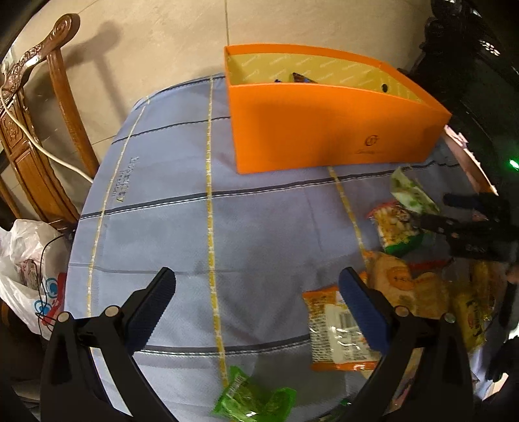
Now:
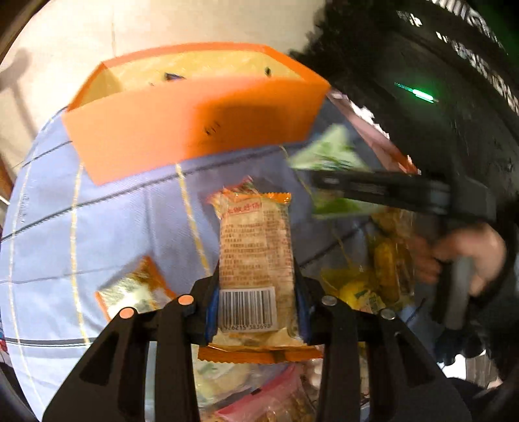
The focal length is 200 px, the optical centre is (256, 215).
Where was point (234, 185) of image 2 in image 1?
[384, 197]
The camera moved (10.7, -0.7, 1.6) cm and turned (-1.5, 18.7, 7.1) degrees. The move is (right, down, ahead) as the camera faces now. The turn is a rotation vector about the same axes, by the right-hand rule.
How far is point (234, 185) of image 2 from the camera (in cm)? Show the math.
Same point in image 1: (384, 197)
Lens distortion: too large to triangulate
Depth by eye: about 23.8 cm
